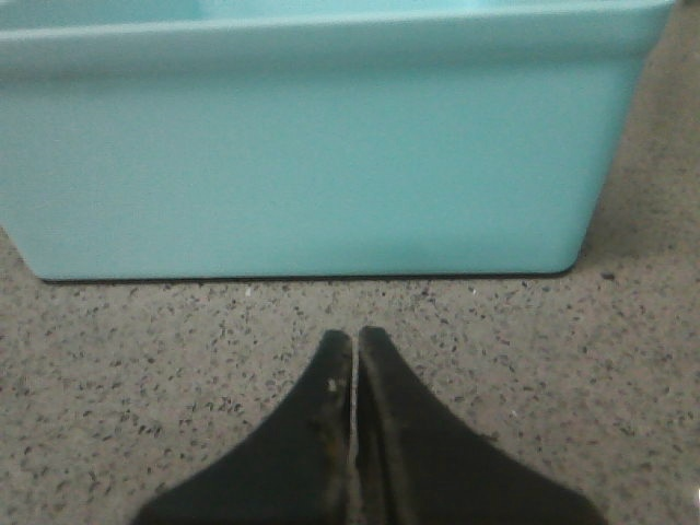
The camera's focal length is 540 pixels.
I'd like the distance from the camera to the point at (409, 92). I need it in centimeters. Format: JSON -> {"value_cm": 16.5}
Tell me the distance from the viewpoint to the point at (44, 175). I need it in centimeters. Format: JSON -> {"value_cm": 19.0}
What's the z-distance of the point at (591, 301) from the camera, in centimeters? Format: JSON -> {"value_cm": 20.5}
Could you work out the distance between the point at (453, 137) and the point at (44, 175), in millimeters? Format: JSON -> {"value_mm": 141}
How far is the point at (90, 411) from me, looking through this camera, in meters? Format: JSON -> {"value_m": 0.174}
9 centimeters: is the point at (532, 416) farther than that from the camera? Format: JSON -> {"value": true}
